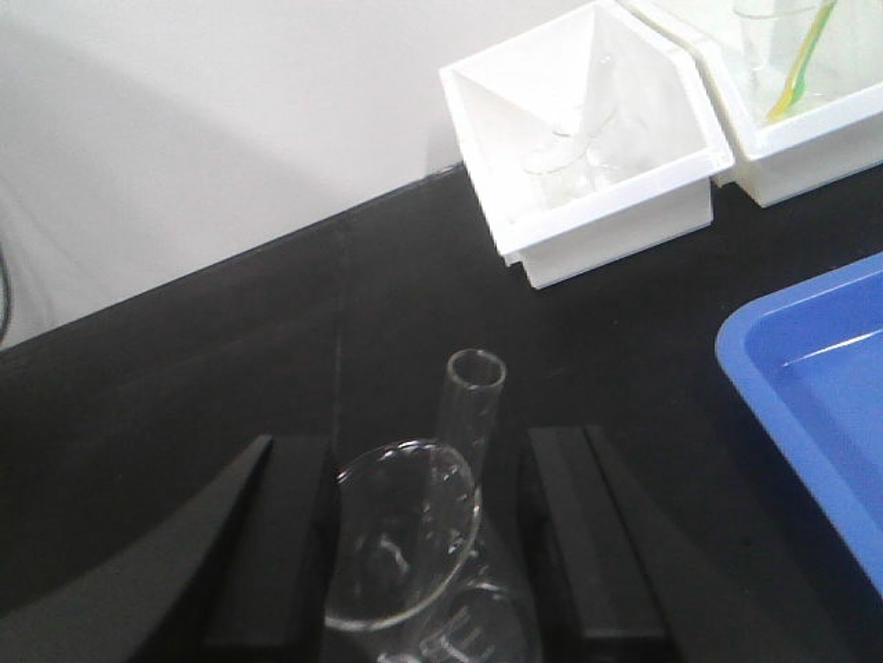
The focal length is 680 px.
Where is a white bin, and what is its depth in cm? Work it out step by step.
Location: (607, 207)
Edge pixels: (472, 181), (707, 91)
Size in pixels = sqrt((707 - 472)^2 + (181 - 91)^2) = 252 px
Real size: about 15.6 cm
Depth = focal length * real size / size in pixels = 680 * 15.6 / 252 = 42.1 cm
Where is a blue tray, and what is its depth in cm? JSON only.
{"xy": [827, 401], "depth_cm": 33.7}
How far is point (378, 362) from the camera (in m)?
0.509
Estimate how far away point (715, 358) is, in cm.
38.6
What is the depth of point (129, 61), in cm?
64.2
